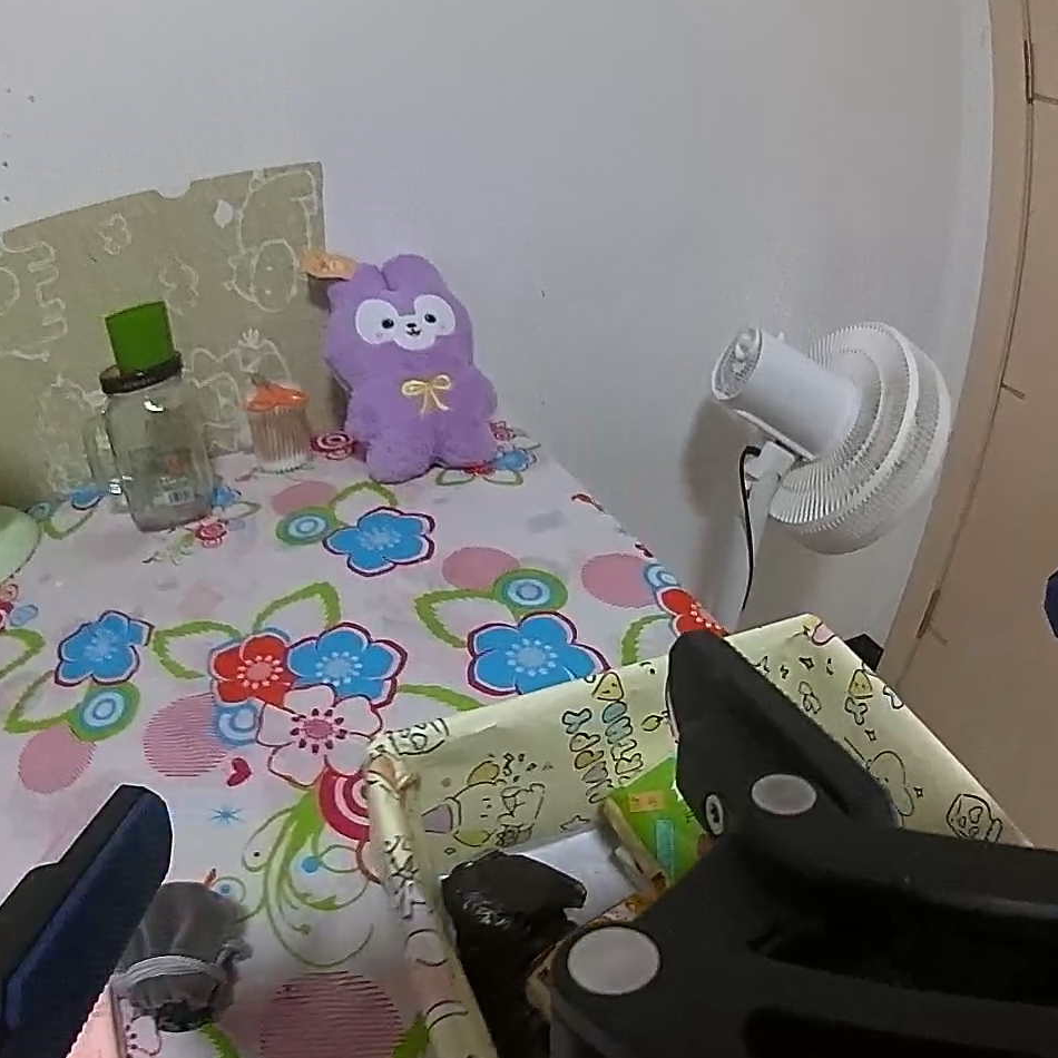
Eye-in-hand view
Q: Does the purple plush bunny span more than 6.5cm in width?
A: yes
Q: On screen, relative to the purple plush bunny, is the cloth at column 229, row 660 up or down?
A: down
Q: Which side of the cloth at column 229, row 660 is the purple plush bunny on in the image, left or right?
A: right
